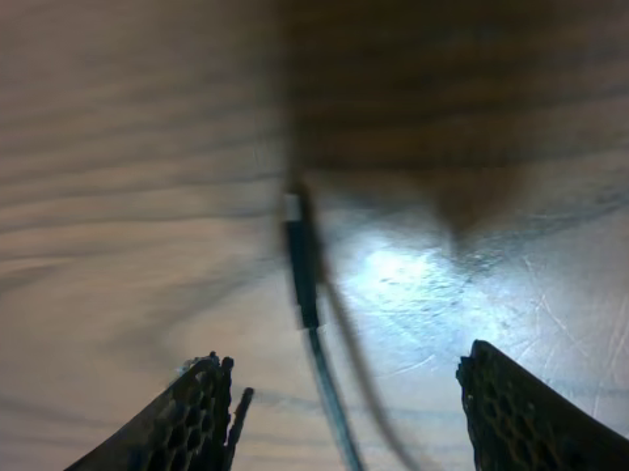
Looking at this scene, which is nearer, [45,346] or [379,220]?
[379,220]

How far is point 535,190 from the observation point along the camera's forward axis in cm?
10.1

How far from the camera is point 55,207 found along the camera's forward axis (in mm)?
137

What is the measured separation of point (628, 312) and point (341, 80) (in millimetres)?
95

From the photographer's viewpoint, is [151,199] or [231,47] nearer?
[231,47]

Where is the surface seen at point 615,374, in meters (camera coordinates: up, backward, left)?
(-0.039, -0.114, -0.084)

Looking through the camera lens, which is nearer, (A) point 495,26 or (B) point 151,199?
(A) point 495,26

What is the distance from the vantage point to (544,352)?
4.60 inches

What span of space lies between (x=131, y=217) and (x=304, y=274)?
2.20 inches

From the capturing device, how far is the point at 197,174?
0.121 meters

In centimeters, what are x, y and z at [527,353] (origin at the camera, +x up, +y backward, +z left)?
(-3.4, -11.8, -6.1)

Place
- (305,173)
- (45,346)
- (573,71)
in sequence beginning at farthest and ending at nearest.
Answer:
1. (45,346)
2. (305,173)
3. (573,71)

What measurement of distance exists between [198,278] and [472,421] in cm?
8.8

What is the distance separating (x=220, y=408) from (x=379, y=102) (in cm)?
7.7

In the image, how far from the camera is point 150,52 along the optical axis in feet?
0.363

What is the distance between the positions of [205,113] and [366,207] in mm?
49

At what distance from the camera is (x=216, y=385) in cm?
8.4

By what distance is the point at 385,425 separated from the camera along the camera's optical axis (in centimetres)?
14.1

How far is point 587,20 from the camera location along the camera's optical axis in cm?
8.6

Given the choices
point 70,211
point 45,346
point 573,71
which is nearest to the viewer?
point 573,71

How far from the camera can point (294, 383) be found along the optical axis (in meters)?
0.143

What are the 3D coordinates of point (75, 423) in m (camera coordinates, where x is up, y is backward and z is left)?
(-0.077, -0.178, 0.098)

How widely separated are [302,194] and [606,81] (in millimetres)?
75
